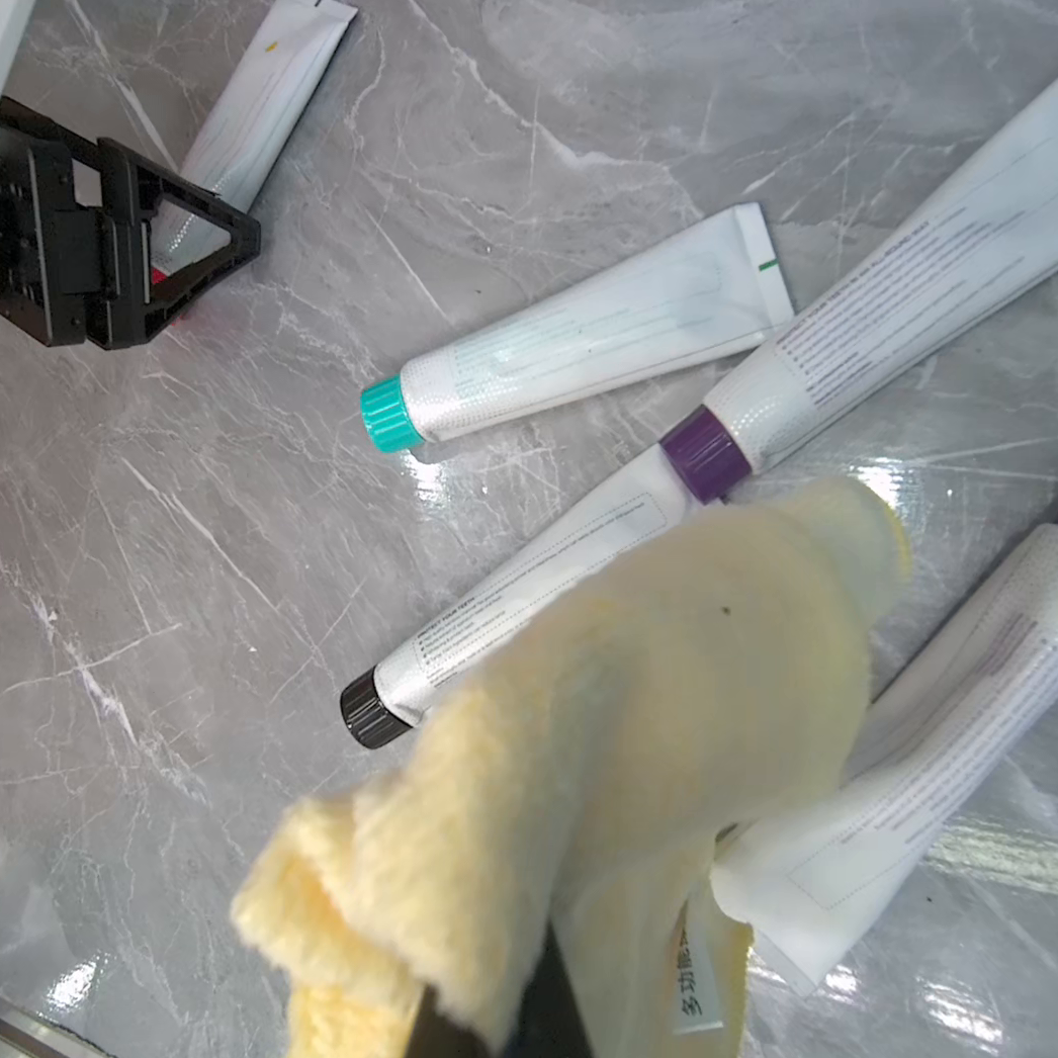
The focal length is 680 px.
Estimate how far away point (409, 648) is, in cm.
27.7
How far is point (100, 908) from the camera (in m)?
0.348
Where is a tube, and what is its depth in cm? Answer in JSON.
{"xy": [685, 303], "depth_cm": 24.1}
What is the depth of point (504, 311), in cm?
28.0
